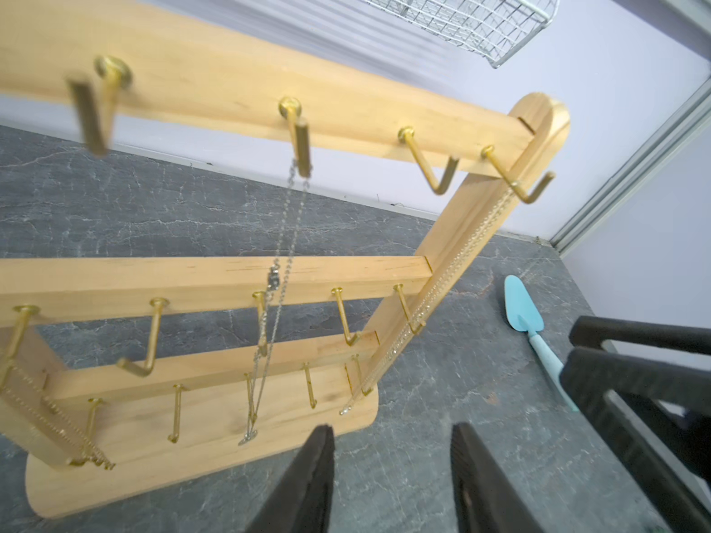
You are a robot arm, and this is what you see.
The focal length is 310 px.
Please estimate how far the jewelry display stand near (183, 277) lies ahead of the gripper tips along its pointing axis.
Around 0.054 m forward.
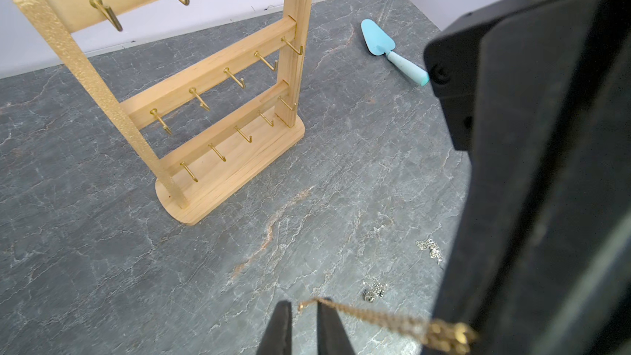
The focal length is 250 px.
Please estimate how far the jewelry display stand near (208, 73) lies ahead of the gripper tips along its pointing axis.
Around 0.195 m forward.
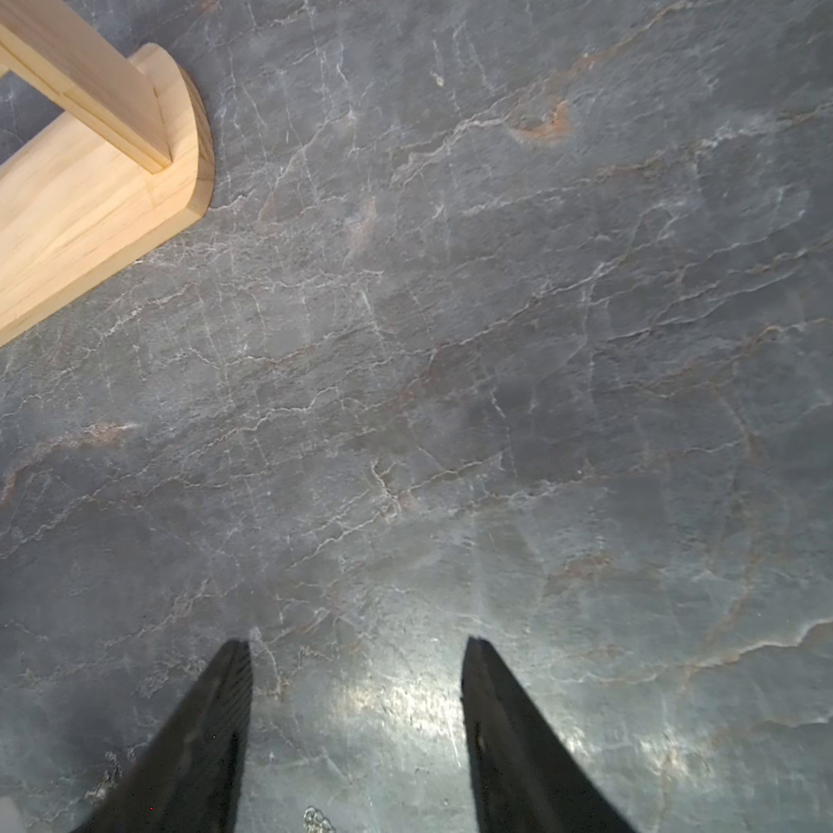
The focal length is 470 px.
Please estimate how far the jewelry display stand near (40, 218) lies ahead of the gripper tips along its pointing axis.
Around 0.205 m forward.
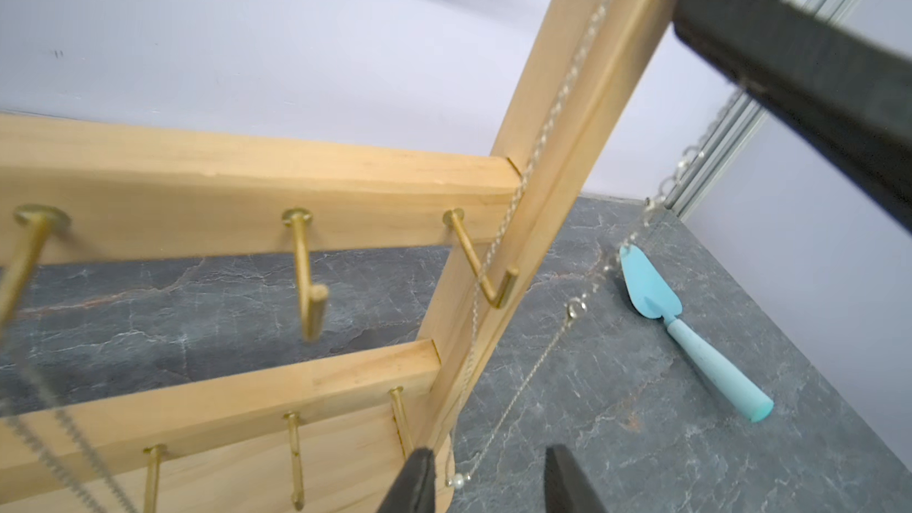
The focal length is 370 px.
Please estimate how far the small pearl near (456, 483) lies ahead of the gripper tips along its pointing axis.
Around 0.073 m forward.
